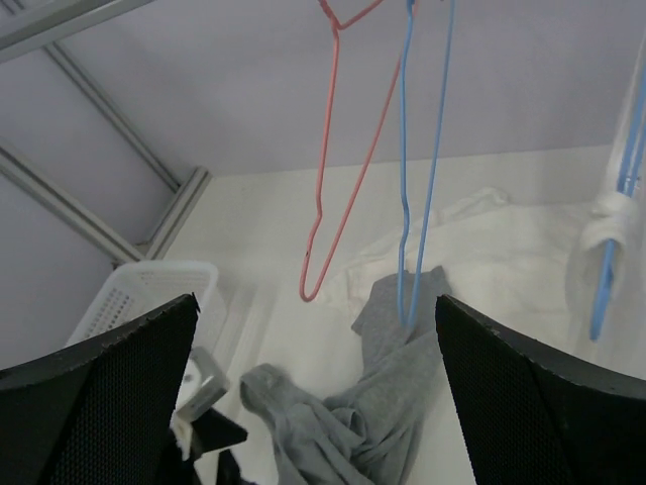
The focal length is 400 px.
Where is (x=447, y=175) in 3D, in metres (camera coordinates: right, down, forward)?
(0.233, -0.132, 0.738)

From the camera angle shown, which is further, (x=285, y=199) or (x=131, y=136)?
(x=131, y=136)

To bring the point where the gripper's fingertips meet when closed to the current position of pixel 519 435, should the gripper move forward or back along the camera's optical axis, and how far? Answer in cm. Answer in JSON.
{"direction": "back", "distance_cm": 6.0}

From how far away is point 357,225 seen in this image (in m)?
0.746

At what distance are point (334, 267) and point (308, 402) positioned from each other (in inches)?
9.48

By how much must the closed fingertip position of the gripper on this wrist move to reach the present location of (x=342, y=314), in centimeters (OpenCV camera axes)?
(3.6, 9.1, 49.1)

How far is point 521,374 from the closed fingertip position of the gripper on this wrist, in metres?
0.078

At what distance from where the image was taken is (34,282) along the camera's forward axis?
30.72 inches

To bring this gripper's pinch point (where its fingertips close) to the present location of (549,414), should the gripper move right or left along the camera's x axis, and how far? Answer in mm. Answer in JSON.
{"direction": "right", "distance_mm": 48}

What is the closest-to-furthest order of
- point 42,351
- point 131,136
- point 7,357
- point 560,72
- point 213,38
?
point 560,72, point 213,38, point 7,357, point 42,351, point 131,136

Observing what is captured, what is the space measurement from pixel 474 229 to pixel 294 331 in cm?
33.3

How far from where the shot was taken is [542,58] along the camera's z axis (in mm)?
572

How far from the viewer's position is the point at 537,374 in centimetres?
8.2

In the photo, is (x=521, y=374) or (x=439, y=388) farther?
(x=439, y=388)

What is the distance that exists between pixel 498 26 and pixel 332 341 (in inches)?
20.38

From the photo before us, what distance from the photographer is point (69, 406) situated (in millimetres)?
76

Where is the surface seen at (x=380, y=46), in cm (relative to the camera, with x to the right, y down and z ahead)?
(9.1, -31.6, 62.4)

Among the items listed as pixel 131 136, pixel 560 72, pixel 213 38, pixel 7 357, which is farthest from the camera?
pixel 131 136

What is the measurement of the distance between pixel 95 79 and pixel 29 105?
15.0 cm

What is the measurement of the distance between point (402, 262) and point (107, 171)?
0.724 metres

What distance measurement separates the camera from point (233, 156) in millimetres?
943

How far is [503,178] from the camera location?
0.687 m

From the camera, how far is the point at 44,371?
7.9cm

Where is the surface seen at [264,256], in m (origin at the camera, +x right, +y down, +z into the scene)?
(-0.115, 0.020, 0.788)

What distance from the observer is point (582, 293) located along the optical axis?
23.0 centimetres

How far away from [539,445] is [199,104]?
88.5 cm
